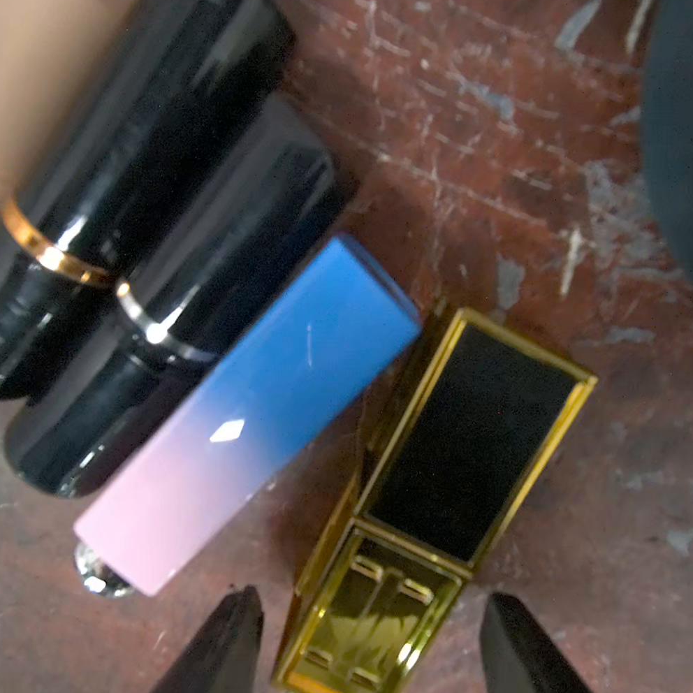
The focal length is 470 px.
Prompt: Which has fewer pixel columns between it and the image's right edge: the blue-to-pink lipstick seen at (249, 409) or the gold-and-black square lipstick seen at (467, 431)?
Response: the gold-and-black square lipstick

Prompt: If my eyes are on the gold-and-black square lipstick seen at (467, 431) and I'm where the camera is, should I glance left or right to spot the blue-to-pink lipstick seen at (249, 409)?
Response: left

